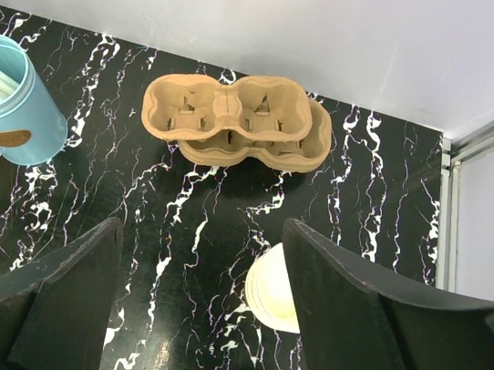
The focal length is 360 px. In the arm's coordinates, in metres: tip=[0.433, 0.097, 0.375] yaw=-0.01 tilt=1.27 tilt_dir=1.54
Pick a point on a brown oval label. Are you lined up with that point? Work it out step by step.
Brown oval label: at (15, 138)
Going straight down, the gripper lands at: (186, 297)
Offset right in the picture ≈ -0.222 m
Offset up in the picture ≈ 0.183 m
Picture right, in the arm's axes = (cos(yaw), sin(yaw)) = (cos(-0.01), sin(-0.01)) = (1.000, -0.010)
Picture up, in the arm's axes = (-sin(yaw), cos(yaw)) = (0.010, 1.000)
Move = offset right × picture right + offset up × picture up = -0.222 × (1.000, -0.010) + 0.183 × (0.010, 1.000) = (-0.220, 0.185) m
New position = tip + move = (0.433, 0.097) + (-0.220, 0.185) = (0.213, 0.282) m
Length of the move = √((-0.220)² + 0.185²) = 0.287 m
Lined up (within 0.02 m)? 0.287 ≥ 0.02, so no
